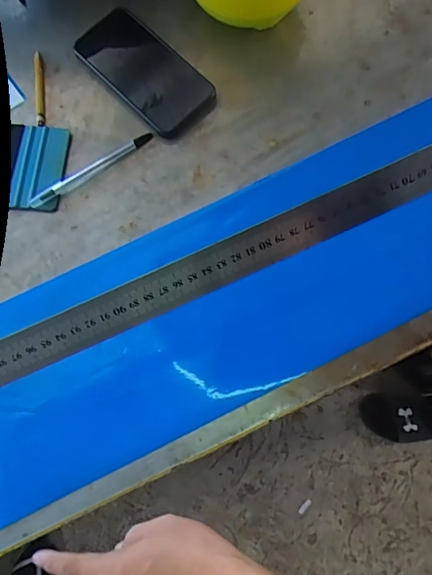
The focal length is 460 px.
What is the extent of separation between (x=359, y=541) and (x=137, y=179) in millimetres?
1005

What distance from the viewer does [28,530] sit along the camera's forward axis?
1.377ft

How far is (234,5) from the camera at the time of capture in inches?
18.61

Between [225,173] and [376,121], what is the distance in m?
0.174

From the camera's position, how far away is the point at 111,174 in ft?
1.620

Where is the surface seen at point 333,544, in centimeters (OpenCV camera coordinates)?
(27.5, 60.1, 107.0)

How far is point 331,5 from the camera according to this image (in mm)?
530

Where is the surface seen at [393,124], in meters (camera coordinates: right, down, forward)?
(0.193, -0.177, 0.498)

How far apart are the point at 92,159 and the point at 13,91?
0.133 m

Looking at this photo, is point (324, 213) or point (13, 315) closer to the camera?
point (324, 213)

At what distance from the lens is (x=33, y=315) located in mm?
457

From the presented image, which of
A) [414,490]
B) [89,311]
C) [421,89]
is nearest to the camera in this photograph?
[89,311]

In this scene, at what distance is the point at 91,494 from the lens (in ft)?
1.391

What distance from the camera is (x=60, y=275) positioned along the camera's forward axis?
47.4 centimetres

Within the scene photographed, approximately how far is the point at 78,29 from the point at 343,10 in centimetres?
30.7

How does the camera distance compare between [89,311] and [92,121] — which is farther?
[92,121]

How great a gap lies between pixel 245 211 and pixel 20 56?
1.066 ft

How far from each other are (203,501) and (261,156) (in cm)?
89.6

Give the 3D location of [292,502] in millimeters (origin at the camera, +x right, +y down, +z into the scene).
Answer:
(184, 515, 1095)

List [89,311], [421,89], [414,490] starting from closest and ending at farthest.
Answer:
[89,311], [421,89], [414,490]

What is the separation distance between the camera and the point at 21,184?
0.496 meters

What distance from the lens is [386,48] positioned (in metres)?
0.516

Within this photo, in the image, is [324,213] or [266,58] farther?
[266,58]
